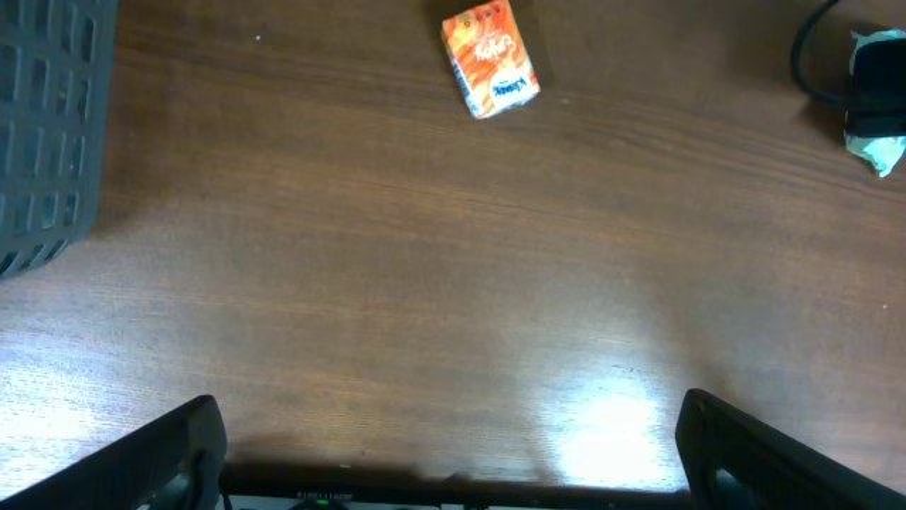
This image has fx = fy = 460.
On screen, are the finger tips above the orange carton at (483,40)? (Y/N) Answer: N
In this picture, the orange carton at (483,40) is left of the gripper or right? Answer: right
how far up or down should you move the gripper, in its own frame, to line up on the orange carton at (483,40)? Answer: up: 66 mm
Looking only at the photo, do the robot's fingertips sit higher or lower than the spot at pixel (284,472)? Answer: higher
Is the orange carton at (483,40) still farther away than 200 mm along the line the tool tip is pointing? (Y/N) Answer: Y
